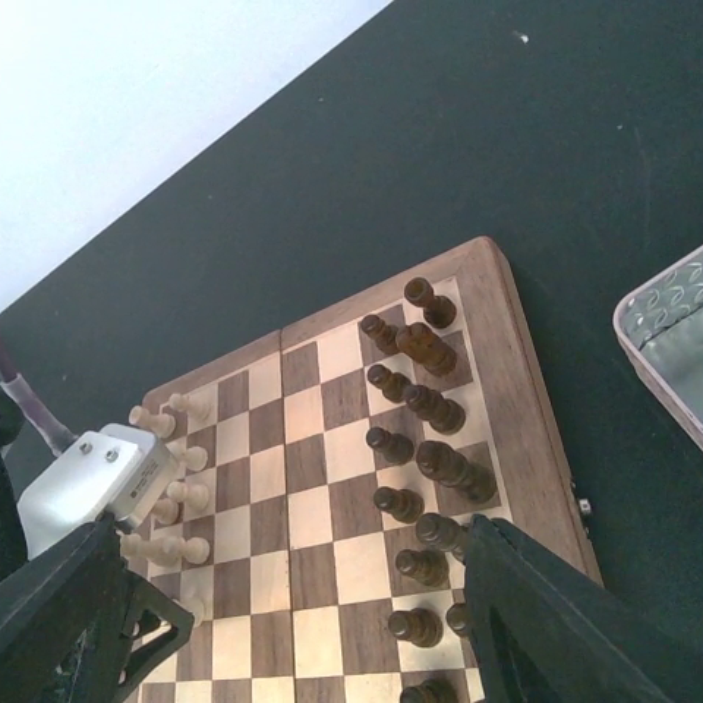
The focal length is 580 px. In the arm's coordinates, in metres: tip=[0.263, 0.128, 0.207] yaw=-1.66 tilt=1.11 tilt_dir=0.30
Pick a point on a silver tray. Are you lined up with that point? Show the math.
Silver tray: at (693, 368)
Spot straight below the gripper: (596, 628)
Error right in the picture ~ 0.064 m
Error up in the picture ~ 0.096 m
Picture right, in the arm's axes = (cos(yaw), sin(yaw)) = (cos(-1.66), sin(-1.66)) = (-0.089, -0.996)
Picture up, in the arm's axes = (-sin(yaw), cos(yaw)) = (0.996, -0.089)
Move = error right * picture right + error up * picture up = 0.064 * (-0.089, -0.996) + 0.096 * (0.996, -0.089) = (0.090, -0.072) m
Goal = tip + move = (0.263, 0.128) + (0.090, -0.072) = (0.353, 0.056) m
Length of the move = sqrt(0.090**2 + (-0.072)**2) = 0.115 m
Lined up (within 0.02 m)? 0.115 >= 0.02, so no
